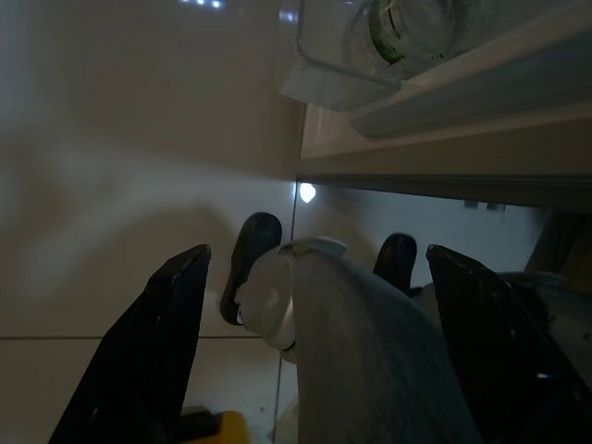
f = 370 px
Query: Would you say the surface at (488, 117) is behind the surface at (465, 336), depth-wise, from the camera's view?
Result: Yes
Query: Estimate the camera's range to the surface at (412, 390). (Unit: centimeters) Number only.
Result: 10.6
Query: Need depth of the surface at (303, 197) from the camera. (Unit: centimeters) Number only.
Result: 61.2
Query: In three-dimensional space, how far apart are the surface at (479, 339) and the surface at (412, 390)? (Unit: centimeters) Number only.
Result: 3.2
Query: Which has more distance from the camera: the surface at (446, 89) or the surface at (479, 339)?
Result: surface at (446, 89)
